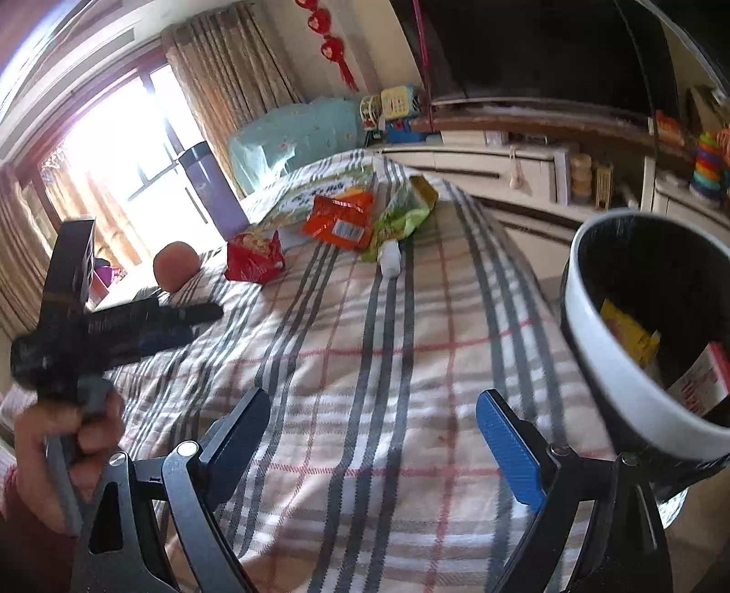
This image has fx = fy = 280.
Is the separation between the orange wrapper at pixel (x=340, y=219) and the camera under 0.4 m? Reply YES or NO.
YES
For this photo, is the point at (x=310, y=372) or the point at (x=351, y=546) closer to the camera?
The point at (x=351, y=546)
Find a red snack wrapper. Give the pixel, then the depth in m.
(x=256, y=257), 0.261 m
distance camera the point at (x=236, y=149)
1.707 m
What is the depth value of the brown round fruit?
0.387 m
